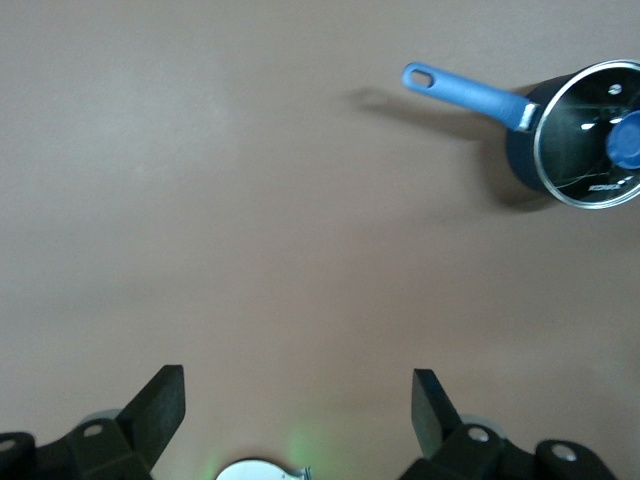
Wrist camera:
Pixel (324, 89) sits 51.9 cm from the camera.
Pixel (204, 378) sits 63.4 cm from the camera.
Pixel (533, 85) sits 52.6 cm from the camera.
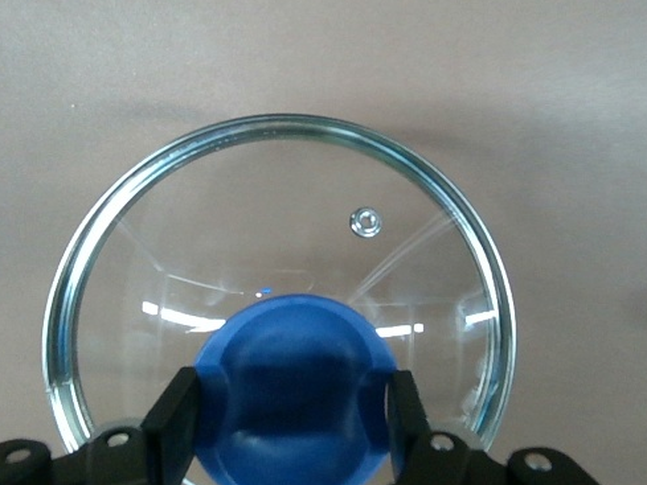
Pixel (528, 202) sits 31.4 cm from the camera.
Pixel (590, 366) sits 34.5 cm from the camera.
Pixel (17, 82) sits 28.9 cm from the camera.
